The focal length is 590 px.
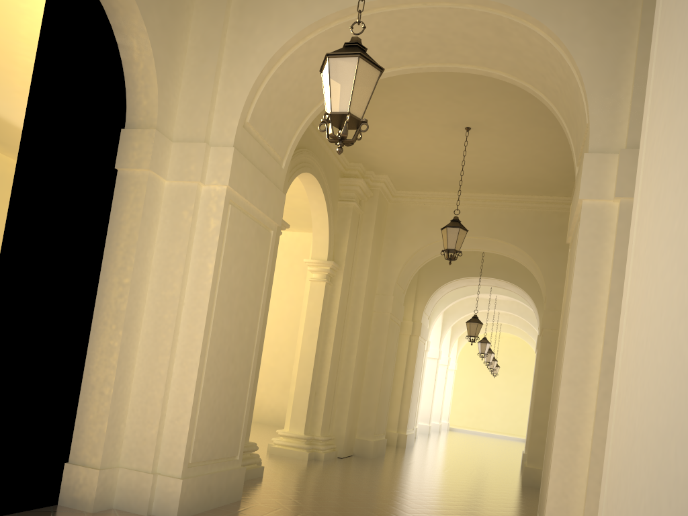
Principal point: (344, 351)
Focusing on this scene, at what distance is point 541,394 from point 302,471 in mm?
5980

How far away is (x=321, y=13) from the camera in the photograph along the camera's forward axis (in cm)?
624

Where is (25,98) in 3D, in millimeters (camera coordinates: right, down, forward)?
(-6717, -5351, 12423)

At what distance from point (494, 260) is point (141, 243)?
552 inches

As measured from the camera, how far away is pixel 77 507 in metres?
5.96

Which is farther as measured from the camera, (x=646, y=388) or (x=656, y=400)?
(x=646, y=388)

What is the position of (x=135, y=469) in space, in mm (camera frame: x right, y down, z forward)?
(-2204, 1241, 6216)

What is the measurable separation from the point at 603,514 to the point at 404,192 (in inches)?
518

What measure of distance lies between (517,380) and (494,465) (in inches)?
915

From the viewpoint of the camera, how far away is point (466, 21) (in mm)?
6185

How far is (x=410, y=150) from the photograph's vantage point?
1204 centimetres

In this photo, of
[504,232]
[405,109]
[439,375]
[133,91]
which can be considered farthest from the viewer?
[439,375]

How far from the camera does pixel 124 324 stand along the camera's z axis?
6.10 m

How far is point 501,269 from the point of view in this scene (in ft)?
59.8

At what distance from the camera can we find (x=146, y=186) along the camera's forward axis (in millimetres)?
6173

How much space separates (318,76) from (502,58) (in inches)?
84.1

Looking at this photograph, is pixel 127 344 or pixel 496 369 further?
pixel 496 369

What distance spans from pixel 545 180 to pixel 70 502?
11.0 metres

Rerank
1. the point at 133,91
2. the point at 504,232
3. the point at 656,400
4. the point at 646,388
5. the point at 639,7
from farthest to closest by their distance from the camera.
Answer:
the point at 504,232 → the point at 133,91 → the point at 639,7 → the point at 646,388 → the point at 656,400

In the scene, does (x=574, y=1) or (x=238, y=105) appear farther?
(x=238, y=105)

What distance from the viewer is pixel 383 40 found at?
6.73m

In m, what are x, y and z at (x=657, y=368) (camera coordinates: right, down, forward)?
(0.81, 0.04, 1.52)

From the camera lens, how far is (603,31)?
5.40 m
